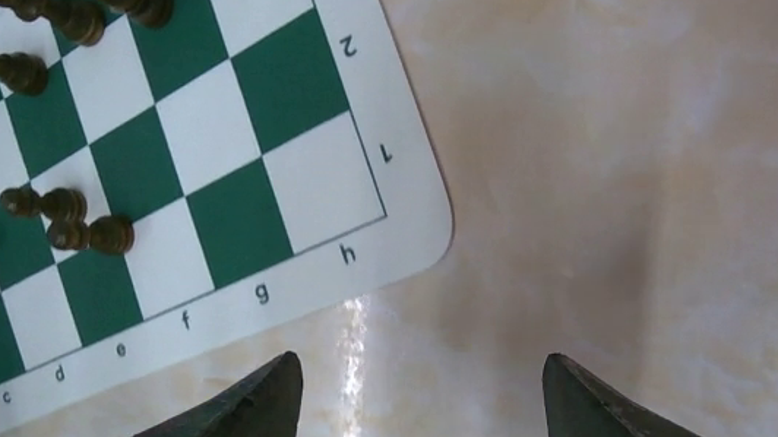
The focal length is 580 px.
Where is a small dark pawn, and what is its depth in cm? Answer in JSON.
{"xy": [110, 233], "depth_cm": 21.4}
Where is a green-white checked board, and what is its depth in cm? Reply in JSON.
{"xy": [253, 130], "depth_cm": 20.0}
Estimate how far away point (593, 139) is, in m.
0.16
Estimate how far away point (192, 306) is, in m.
0.21
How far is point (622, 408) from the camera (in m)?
0.11
